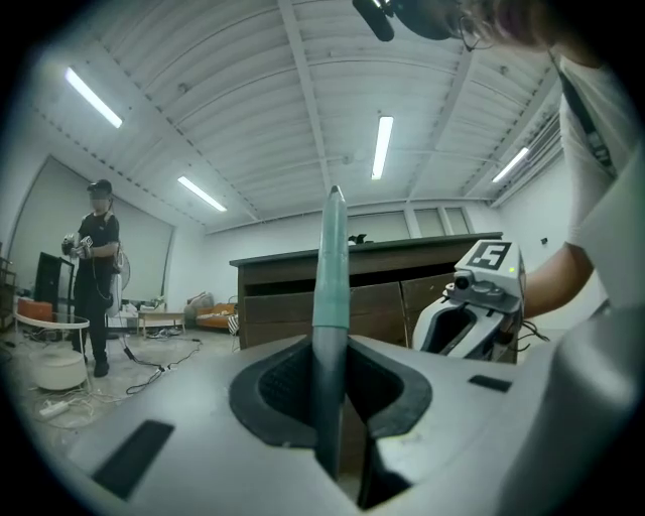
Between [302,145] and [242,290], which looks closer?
[242,290]

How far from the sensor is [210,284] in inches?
141.77

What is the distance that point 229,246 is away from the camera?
12.494ft

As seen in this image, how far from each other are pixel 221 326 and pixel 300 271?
3503mm

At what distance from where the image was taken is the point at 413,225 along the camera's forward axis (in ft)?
11.461

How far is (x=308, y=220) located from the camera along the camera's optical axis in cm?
377.0

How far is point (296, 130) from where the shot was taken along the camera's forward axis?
179.4 centimetres

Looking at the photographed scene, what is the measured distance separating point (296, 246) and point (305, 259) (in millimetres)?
3392

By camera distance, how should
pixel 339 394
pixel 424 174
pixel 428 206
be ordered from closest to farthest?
1. pixel 339 394
2. pixel 424 174
3. pixel 428 206

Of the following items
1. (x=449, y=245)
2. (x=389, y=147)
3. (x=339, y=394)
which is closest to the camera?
(x=339, y=394)

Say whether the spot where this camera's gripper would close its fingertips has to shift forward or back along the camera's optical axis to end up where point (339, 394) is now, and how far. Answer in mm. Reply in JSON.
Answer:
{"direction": "back", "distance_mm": 41}

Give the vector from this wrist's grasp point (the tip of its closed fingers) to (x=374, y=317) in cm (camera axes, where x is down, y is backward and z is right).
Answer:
(7.2, -20.2, 9.6)

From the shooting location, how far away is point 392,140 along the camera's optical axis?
2027 mm

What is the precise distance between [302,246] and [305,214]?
0.877m

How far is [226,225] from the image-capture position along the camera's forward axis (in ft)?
12.719

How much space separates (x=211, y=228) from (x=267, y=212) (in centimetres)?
197.3

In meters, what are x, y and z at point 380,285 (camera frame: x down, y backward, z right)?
(0.055, -0.323, 0.119)

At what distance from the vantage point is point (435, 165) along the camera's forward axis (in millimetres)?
2480

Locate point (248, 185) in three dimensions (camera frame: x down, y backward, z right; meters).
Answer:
(-1.549, -2.752, -1.616)

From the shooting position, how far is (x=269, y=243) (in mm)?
3720

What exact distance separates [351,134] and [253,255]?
339.1 cm

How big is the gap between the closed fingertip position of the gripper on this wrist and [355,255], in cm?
24.3

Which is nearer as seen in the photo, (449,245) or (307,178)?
(449,245)

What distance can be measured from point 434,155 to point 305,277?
3255mm

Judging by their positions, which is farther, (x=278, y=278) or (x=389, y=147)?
(x=389, y=147)

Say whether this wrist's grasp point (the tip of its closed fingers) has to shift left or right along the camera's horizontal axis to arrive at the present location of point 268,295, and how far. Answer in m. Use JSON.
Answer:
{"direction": "left", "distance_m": 0.145}

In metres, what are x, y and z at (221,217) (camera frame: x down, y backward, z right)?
(-1.219, -3.660, -2.942)
